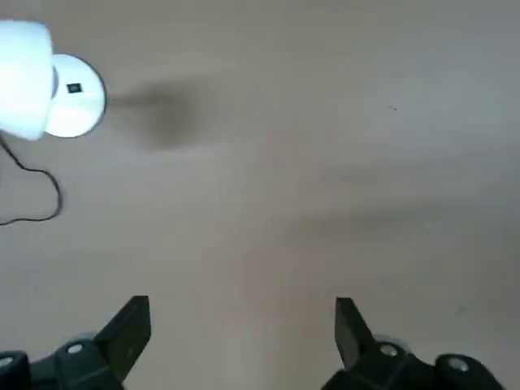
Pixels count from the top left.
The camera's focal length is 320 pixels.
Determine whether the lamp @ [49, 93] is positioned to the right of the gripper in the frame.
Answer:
No
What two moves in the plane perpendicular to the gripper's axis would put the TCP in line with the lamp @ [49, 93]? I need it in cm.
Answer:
18.8 to the left, then 13.0 up
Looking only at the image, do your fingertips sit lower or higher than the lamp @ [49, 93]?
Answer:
Lower
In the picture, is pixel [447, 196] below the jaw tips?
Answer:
No
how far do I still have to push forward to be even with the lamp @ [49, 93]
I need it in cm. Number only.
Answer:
14.3
